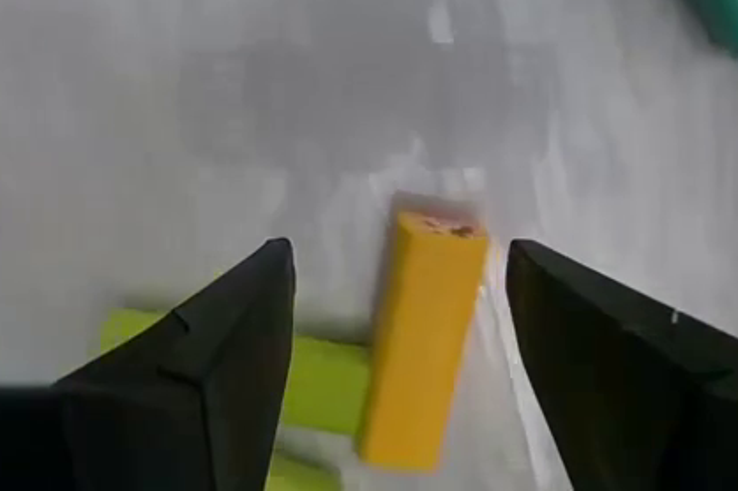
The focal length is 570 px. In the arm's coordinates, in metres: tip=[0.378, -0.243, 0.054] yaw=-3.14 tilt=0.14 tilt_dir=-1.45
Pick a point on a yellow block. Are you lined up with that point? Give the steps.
Yellow block: at (440, 246)
Going straight down, the gripper lands at: (381, 194)
Offset right in the picture ≈ 0.015 m
Offset up in the picture ≈ -0.010 m
Picture right, in the arm's axes = (cos(yaw), sin(yaw)) = (cos(-3.14), sin(-3.14)) = (-1.000, -0.002)
Picture up, in the arm's axes = (-sin(yaw), cos(yaw)) = (0.002, -1.000)
Move = offset right × picture right + offset up × picture up = 0.015 × (-1.000, -0.002) + (-0.010) × (0.002, -1.000) = (-0.015, 0.010) m
New position = tip + move = (0.378, -0.243) + (-0.015, 0.010) = (0.363, -0.233) m
Distance to move = √((-0.015)² + 0.010²) = 0.018 m
Lined up (within 0.02 m)? 0.018 < 0.02, so yes
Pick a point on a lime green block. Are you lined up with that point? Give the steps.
Lime green block: at (327, 384)
Going straight down, the gripper lands at: (381, 194)
Offset right in the picture ≈ -0.015 m
Offset up in the picture ≈ -0.054 m
Picture right, in the arm's axes = (cos(yaw), sin(yaw)) = (cos(-3.14), sin(-3.14)) = (-1.000, -0.002)
Picture up, in the arm's axes = (-sin(yaw), cos(yaw)) = (0.002, -1.000)
Move = offset right × picture right + offset up × picture up = -0.015 × (-1.000, -0.002) + (-0.054) × (0.002, -1.000) = (0.015, 0.054) m
New position = tip + move = (0.378, -0.243) + (0.015, 0.054) = (0.393, -0.189) m
Distance to move = √(0.015² + 0.054²) = 0.056 m
Lined up (within 0.02 m)? 0.056 ≥ 0.02, so no
